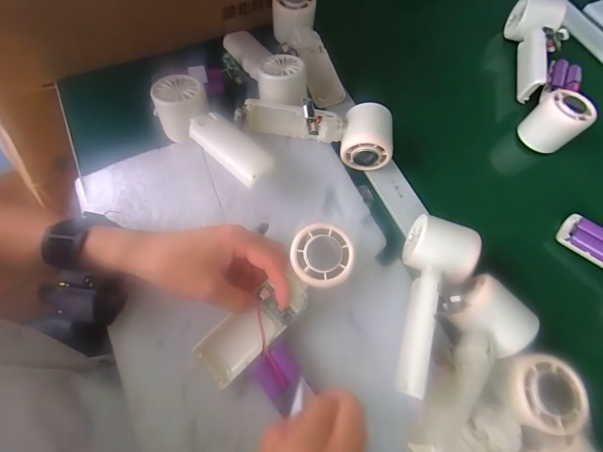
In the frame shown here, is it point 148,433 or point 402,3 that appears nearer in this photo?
point 148,433

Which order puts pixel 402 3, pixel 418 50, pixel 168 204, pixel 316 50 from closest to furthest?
pixel 168 204 < pixel 316 50 < pixel 402 3 < pixel 418 50

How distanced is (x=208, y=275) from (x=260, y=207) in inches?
4.29

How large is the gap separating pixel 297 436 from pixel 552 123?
1.422ft

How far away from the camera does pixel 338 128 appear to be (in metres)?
0.335

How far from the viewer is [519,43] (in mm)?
452

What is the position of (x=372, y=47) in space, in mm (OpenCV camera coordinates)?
(282, -710, 1212)

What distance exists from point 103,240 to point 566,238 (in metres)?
0.465

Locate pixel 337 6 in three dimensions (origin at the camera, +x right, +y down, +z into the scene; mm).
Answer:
(122, -752, 1045)

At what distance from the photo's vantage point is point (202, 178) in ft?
1.102

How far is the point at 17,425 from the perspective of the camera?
0.689ft

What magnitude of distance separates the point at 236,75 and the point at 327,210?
21.2 centimetres

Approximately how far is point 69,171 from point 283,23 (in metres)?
0.467

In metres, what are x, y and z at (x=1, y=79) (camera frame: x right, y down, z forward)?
(-0.355, -0.174, 0.361)

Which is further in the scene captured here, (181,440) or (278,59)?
(278,59)

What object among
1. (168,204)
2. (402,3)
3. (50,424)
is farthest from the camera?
(402,3)

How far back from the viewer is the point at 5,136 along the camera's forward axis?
0.508m

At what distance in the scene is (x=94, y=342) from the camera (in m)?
0.375

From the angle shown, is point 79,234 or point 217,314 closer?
point 79,234

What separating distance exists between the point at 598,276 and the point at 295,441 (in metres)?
0.392

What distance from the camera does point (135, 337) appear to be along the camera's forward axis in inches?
10.73

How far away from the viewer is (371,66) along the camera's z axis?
1.299 meters

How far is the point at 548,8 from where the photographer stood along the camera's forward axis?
423 mm
